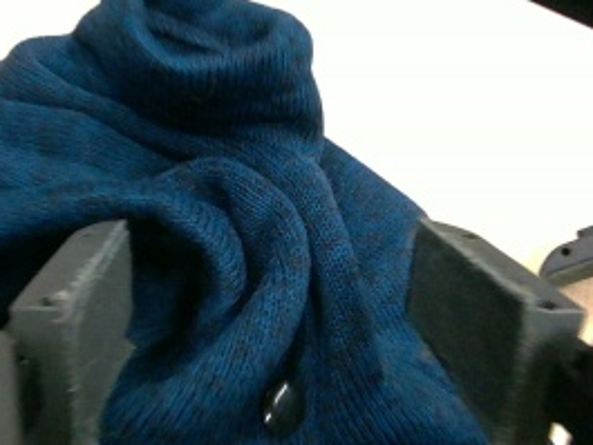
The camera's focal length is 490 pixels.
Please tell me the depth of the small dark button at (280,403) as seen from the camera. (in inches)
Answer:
4.5 inches
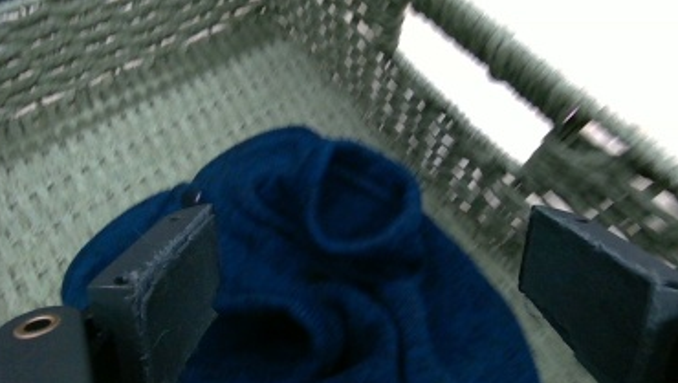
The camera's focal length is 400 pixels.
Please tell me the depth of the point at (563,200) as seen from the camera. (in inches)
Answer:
6.0 inches
